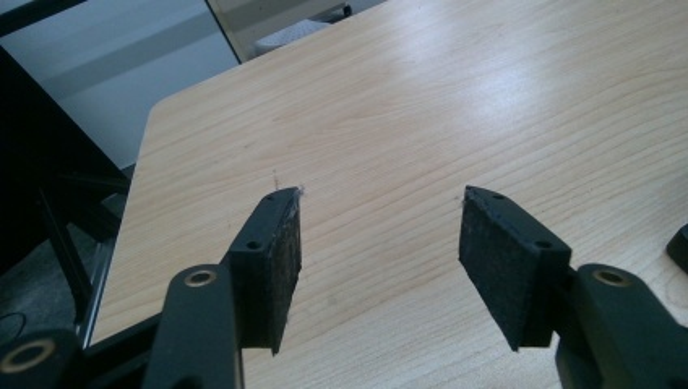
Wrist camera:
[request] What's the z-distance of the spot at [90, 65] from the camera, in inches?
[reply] 47.4
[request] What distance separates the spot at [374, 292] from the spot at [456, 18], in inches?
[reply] 13.4
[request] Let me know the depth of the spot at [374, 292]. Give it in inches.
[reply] 7.9
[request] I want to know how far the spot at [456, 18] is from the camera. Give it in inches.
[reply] 15.6
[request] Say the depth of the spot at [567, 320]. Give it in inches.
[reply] 2.7
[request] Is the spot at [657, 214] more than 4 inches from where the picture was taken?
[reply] Yes.
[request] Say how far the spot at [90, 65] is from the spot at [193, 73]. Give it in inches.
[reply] 13.0
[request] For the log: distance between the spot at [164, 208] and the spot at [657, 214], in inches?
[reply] 13.9
